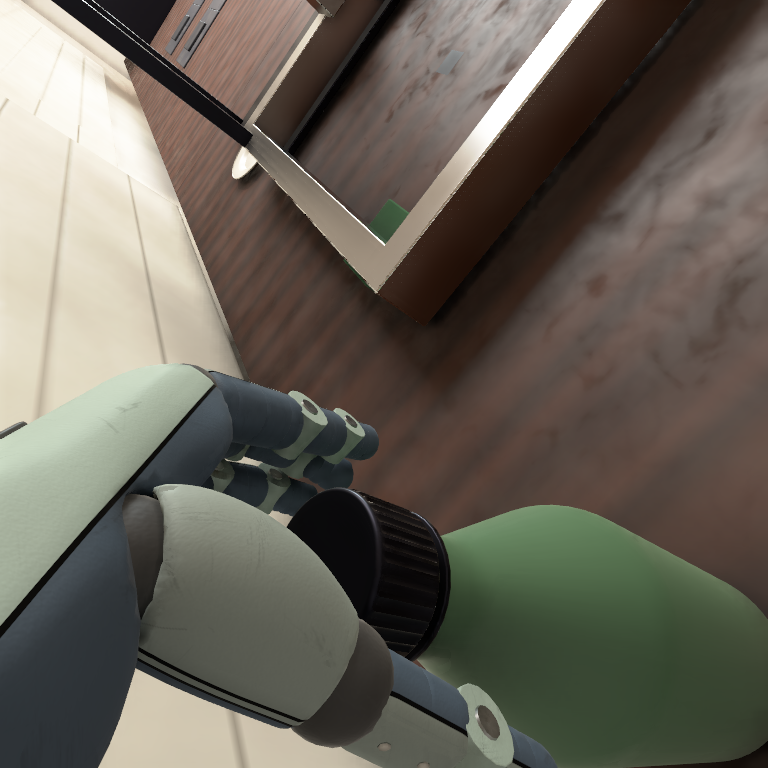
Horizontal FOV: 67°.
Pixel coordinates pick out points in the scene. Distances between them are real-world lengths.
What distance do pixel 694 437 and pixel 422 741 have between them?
0.240m

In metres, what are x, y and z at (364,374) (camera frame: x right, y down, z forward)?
(-0.016, -0.008, 0.487)

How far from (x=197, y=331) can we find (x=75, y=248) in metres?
0.150

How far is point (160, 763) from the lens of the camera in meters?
0.241

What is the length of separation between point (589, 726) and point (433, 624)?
0.058 m

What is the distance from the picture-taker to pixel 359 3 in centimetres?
73.4

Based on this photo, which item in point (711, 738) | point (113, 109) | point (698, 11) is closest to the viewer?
point (711, 738)

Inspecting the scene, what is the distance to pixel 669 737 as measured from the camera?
0.508 feet

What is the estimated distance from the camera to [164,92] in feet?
5.652

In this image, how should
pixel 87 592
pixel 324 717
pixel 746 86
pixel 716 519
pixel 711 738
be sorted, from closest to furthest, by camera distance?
pixel 87 592
pixel 324 717
pixel 711 738
pixel 716 519
pixel 746 86

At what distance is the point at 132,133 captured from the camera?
208.4 cm

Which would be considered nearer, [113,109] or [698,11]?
[698,11]

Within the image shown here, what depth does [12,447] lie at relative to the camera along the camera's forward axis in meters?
0.074

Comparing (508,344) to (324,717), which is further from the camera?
(508,344)

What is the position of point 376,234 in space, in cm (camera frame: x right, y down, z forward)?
(-0.6, -11.8, 45.8)

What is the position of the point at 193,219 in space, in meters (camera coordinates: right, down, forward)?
(-0.331, -0.286, 1.008)

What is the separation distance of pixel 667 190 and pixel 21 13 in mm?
3305

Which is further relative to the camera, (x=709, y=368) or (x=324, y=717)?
(x=709, y=368)

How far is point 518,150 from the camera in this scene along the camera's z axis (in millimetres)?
389

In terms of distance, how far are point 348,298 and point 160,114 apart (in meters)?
1.402

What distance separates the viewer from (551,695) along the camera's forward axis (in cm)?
13.5

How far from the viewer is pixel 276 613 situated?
0.078 m

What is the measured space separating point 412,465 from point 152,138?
234.8 centimetres
